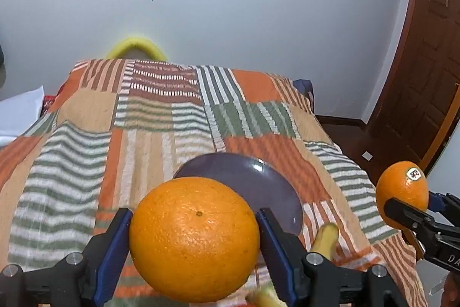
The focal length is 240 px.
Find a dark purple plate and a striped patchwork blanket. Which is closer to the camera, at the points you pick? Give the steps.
Dark purple plate: pixel (251, 177), depth ≈ 36.5 cm
Striped patchwork blanket: pixel (121, 125), depth ≈ 44.0 cm
Compare the depths: 36.5 < 44.0
Closer to the camera: dark purple plate
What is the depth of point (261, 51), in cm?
137.3
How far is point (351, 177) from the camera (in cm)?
41.3
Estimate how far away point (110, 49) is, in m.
1.201
